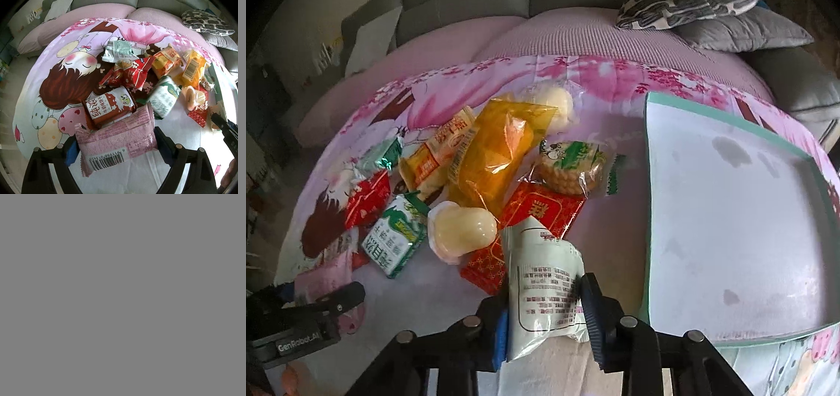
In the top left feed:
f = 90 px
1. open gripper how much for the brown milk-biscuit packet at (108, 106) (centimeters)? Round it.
approx. 4 cm
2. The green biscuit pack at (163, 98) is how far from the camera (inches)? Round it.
approx. 5 in
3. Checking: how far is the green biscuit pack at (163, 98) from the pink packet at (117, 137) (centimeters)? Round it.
approx. 9 cm
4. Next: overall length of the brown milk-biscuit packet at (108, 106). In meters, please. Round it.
approx. 0.06 m
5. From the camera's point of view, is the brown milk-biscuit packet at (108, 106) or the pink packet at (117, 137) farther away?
the brown milk-biscuit packet
